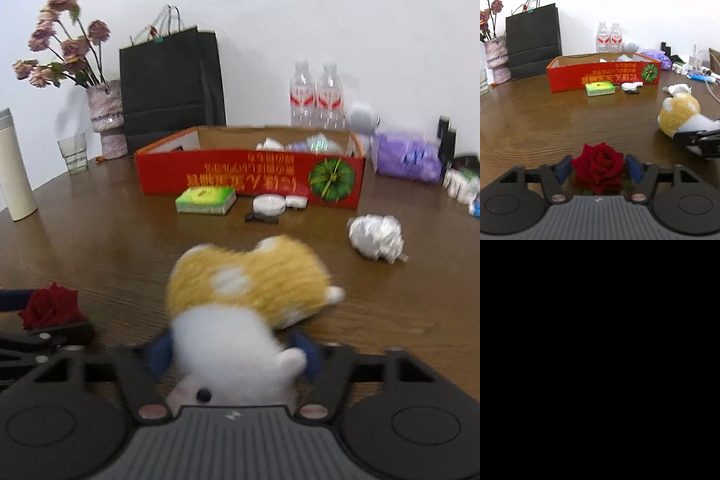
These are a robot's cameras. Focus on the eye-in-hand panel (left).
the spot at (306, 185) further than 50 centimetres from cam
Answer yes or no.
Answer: No
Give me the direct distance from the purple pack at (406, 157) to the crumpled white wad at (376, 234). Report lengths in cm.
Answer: 32.0
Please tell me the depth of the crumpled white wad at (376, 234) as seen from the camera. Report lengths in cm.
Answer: 22.0
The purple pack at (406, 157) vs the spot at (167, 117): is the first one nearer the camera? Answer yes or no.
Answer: Yes
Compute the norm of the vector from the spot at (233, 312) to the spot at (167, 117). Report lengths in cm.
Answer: 62.6
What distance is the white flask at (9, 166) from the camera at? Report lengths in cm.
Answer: 36.7
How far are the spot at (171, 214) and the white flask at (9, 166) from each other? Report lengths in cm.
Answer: 36.3
